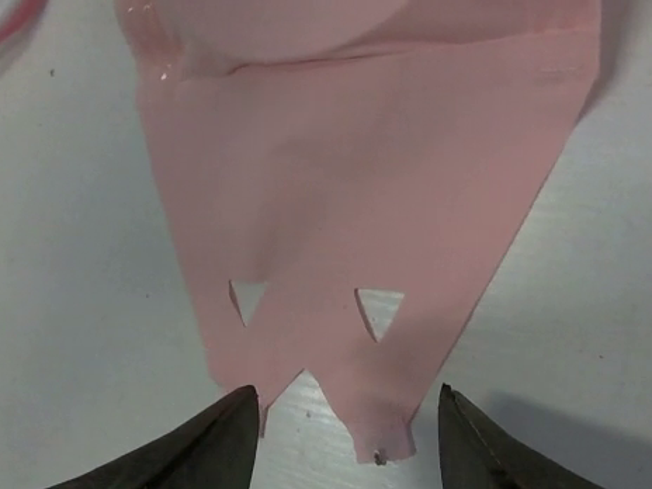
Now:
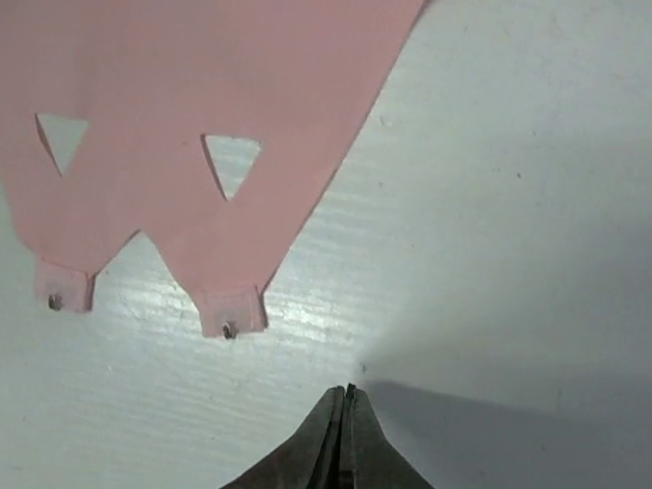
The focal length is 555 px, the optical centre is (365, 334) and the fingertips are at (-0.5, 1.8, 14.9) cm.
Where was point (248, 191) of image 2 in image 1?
[393, 334]
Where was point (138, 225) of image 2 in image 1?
[303, 365]
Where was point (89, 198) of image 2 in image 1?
[266, 344]
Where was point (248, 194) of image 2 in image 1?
[394, 337]
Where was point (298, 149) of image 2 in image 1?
[434, 300]
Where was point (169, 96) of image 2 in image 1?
[330, 261]
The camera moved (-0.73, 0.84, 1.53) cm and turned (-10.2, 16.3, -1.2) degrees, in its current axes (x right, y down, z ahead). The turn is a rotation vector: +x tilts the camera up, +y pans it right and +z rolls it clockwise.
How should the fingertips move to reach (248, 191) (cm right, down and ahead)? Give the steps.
In image 1: (393, 334)
Lens distortion: small
With the camera's turn undone = (393, 334) rotated by (10.2, -16.3, 1.2) degrees = (232, 231)
Shift in y = 231 − 191 = 40 px
Pixels from centre = 231 − 334 = -103 px
Depth = (focal length × move down − pixels from centre × move ahead) ÷ shift = (555 × 0.84 − (-103) × 1.53) ÷ 40 = (466.2 − (-157.59)) ÷ 40 = 623.79 ÷ 40 = 15.6 cm
Right of the camera = (x − centre x) × depth ÷ focal length = (248 − 365) × 15.6 ÷ 555 = -3.3 cm
Down from the camera = (y − centre y) × depth ÷ focal length = (191 − 334) × 15.6 ÷ 555 = -4.0 cm
From the fingertips = (right, down, depth) − fingertips = (-3.3, -4.0, 15.6) − (-0.5, 1.8, 14.9) = (-2.8, -5.8, 0.7) cm
If I closed now, would that point be between the fingertips? no
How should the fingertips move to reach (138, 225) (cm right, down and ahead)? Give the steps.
In image 1: (303, 365)
Lens distortion: small
With the camera's turn undone = (303, 365) rotated by (10.2, -16.3, 1.2) degrees = (132, 260)
Shift in y = 260 − 225 = 35 px
Pixels from centre = 260 − 334 = -74 px
Depth = (focal length × move down − pixels from centre × move ahead) ÷ shift = (555 × 0.84 − (-74) × 1.53) ÷ 35 = (466.2 − (-113.22)) ÷ 35 = 579.42 ÷ 35 = 16.6 cm
Right of the camera = (x − centre x) × depth ÷ focal length = (138 − 365) × 16.6 ÷ 555 = -6.8 cm
Down from the camera = (y − centre y) × depth ÷ focal length = (225 − 334) × 16.6 ÷ 555 = -3.3 cm
From the fingertips = (right, down, depth) − fingertips = (-6.8, -3.3, 16.6) − (-0.5, 1.8, 14.9) = (-6.3, -5.1, 1.7) cm
If I closed now, would that point be between the fingertips? no
